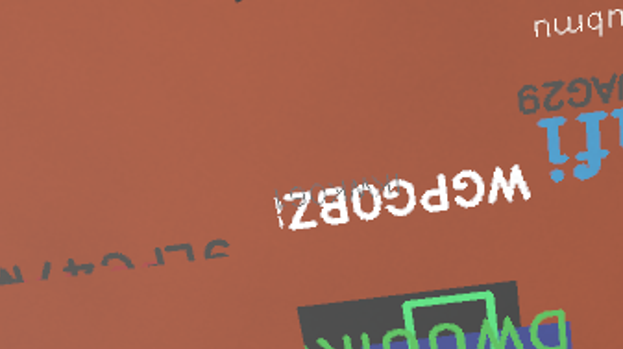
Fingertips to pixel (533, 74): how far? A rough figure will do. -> Around 4 cm
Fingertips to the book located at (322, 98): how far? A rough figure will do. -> Around 3 cm
